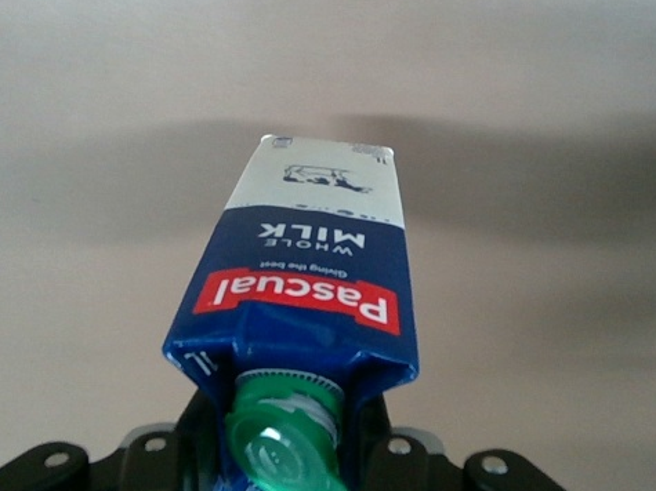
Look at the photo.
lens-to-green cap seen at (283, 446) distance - 13.2 centimetres
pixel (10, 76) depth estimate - 40.1 centimetres
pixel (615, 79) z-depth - 38.0 centimetres
